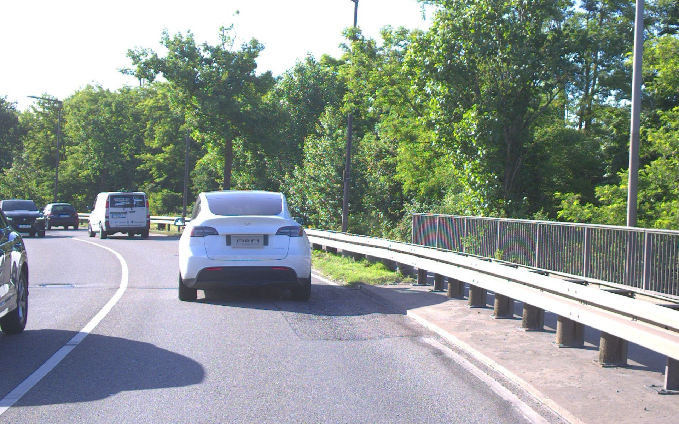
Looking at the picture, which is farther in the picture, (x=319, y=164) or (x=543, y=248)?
(x=319, y=164)

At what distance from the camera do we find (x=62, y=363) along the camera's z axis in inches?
425

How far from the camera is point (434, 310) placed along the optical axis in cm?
1530

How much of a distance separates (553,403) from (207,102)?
123ft

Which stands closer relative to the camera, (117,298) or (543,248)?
(117,298)

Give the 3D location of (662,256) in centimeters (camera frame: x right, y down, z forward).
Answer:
(446, 67, 1660)

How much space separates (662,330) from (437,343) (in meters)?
4.44

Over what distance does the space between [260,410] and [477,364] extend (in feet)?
9.44

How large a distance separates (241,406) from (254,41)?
126 feet

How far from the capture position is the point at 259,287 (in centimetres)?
1648

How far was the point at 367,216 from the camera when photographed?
1700 inches

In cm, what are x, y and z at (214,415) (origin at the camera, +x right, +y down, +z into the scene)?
(-84, 141, 827)

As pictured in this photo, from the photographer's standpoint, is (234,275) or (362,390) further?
(234,275)

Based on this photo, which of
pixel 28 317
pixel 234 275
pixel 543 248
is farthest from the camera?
pixel 543 248

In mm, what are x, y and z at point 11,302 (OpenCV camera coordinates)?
(-3192, 926, 11864)

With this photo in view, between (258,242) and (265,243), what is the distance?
0.32 ft

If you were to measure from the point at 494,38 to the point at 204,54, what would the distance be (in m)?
23.6

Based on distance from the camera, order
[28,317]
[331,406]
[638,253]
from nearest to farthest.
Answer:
[331,406] < [28,317] < [638,253]

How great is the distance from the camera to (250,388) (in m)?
9.47

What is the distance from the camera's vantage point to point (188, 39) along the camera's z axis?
4700 cm

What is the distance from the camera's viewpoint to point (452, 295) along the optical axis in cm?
1725

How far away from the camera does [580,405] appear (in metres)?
8.31

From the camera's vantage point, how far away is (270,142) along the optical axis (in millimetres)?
45804
